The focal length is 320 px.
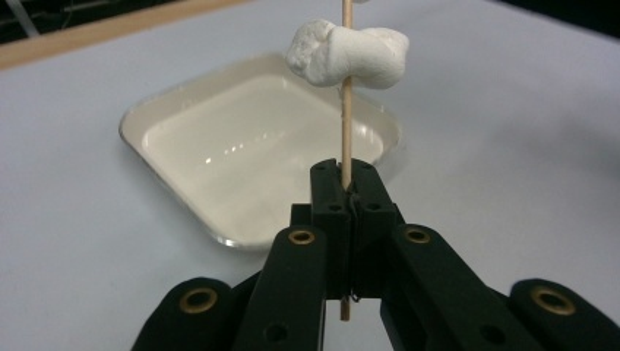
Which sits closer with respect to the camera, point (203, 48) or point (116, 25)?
point (203, 48)

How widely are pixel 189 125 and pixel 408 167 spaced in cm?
16.3

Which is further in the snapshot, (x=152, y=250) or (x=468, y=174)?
(x=468, y=174)

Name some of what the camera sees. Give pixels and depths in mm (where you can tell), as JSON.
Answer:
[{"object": "thin wooden skewer", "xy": [345, 138]}, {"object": "shallow white tray", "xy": [173, 120], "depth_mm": 238}, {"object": "white marshmallow", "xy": [347, 54], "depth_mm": 101}]

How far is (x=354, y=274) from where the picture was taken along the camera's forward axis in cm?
8.2

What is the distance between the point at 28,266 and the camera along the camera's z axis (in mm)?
162

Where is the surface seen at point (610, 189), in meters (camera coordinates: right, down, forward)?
(0.209, 0.009, 0.220)

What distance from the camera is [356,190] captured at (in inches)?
3.49

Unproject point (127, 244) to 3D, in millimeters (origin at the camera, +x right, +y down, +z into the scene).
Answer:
(-100, 38, 173)

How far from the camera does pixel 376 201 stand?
0.267 feet

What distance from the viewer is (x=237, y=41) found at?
1.073ft

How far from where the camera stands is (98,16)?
162.6 centimetres

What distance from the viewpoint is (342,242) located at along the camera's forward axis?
0.079 metres

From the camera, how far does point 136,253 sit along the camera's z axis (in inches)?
6.68

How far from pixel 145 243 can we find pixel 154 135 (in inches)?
3.47

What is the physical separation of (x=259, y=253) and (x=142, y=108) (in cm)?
13.6

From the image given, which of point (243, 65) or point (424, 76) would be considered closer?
point (243, 65)

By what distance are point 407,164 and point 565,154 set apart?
0.128m
